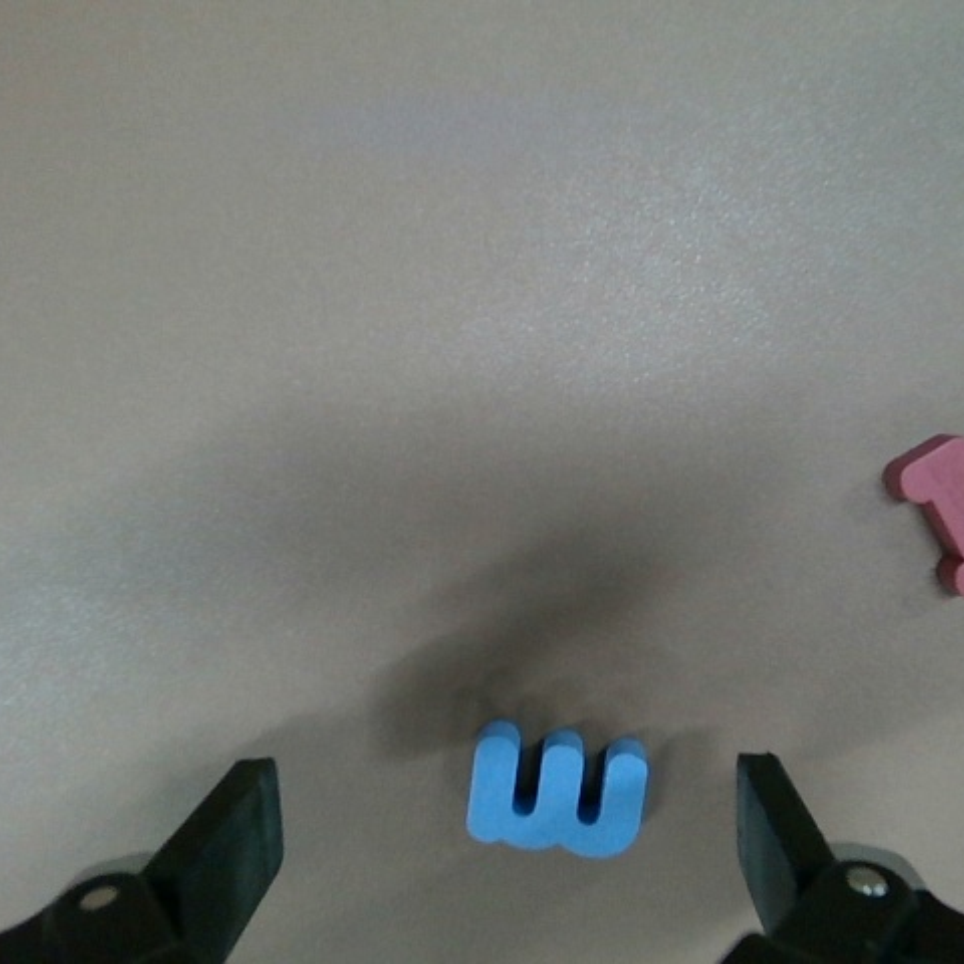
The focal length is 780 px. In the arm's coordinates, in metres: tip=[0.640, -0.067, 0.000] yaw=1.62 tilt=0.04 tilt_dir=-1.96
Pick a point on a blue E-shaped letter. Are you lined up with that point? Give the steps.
Blue E-shaped letter: pixel (561, 790)
Spot straight below the gripper: (509, 768)
Gap right in the image ≈ 0.011 m
Gap up in the image ≈ -0.003 m
Image right, in the arm's axes = (cos(yaw), sin(yaw)) = (cos(1.62), sin(1.62)) = (-0.049, 0.999)
Image up, in the arm's axes = (-sin(yaw), cos(yaw)) = (-0.999, -0.049)
Move = gap right × image right + gap up × image up = 0.011 × (-0.049, 0.999) + (-0.003) × (-0.999, -0.049) = (0.002, 0.011) m
New position = tip + move = (0.640, -0.067) + (0.002, 0.011) = (0.642, -0.056) m
Length of the move = √(0.002² + 0.011²) = 0.011 m
Lined up (within 0.02 m)? 0.011 < 0.02, so yes
